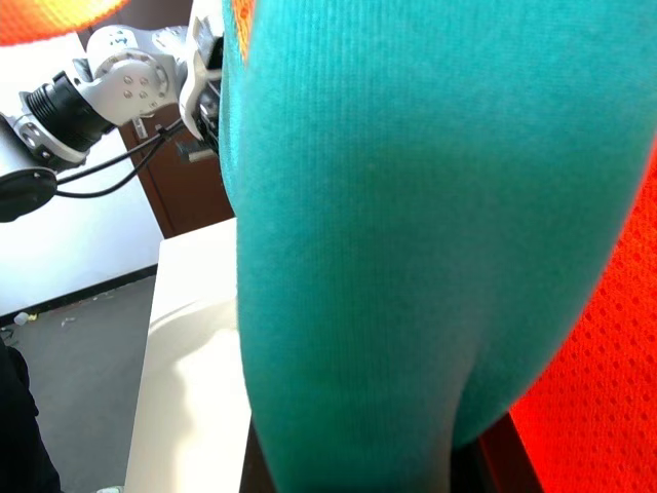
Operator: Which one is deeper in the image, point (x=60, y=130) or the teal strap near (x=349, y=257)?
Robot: Point (x=60, y=130).
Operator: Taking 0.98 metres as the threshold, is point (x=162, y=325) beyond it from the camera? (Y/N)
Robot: N.
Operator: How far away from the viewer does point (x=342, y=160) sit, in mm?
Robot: 51 millimetres.
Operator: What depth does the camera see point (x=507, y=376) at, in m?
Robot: 0.062 metres.
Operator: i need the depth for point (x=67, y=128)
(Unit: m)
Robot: 0.307 metres.
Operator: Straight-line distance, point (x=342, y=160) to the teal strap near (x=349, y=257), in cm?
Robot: 1.2 centimetres.
